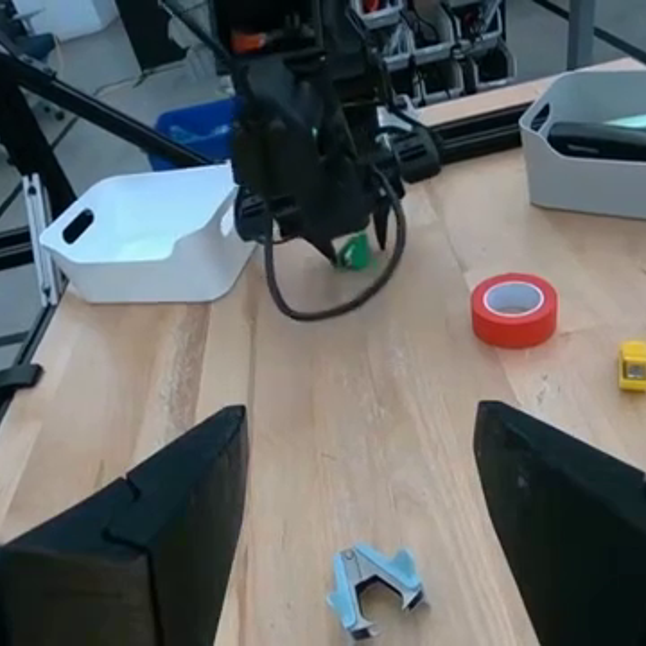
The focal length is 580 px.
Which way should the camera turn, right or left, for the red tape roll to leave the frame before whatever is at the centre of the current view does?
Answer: left
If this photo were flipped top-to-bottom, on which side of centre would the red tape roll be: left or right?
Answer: right
